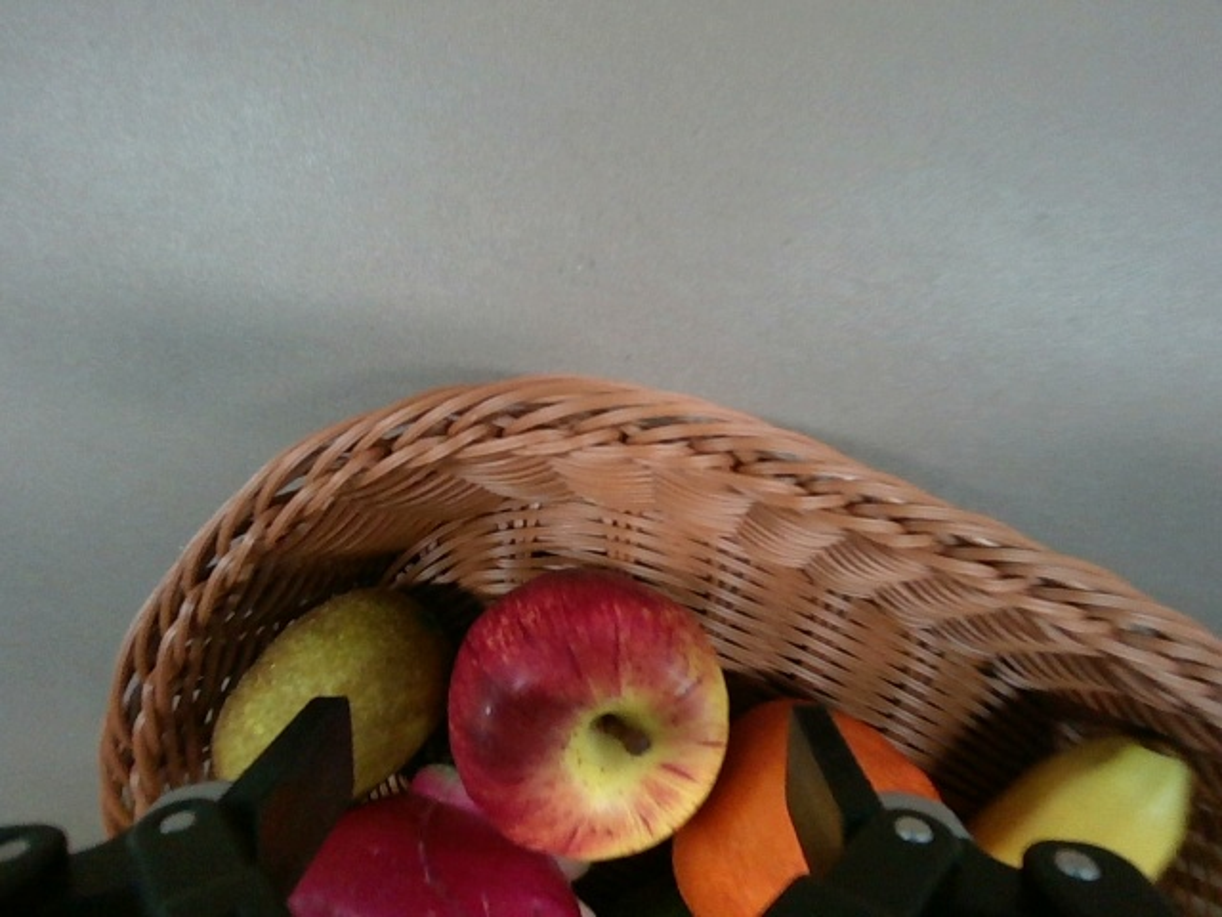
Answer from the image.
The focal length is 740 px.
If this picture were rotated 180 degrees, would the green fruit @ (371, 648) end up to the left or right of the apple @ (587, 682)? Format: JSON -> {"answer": "right"}
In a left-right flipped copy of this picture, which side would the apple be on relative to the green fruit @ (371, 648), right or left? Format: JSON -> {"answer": "left"}
